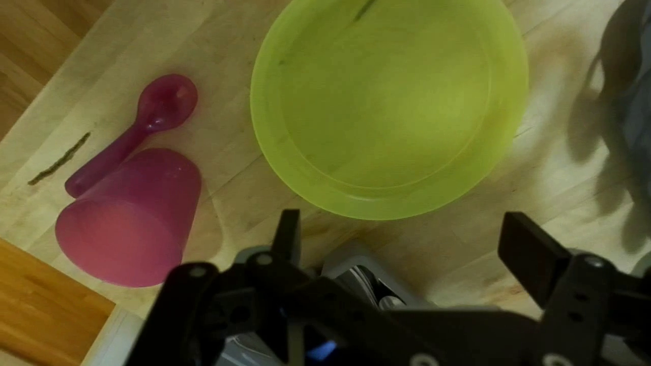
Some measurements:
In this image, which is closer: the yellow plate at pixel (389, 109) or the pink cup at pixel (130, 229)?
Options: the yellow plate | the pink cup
the pink cup

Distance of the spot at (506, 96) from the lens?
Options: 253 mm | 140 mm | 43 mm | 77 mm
253 mm

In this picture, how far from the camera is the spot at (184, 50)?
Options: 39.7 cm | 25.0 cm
25.0 cm

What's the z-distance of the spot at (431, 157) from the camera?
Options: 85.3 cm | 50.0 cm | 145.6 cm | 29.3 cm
29.3 cm

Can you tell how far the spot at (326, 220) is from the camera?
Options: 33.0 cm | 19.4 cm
33.0 cm

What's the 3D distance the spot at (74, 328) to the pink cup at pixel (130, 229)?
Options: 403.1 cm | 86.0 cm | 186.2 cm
186.2 cm

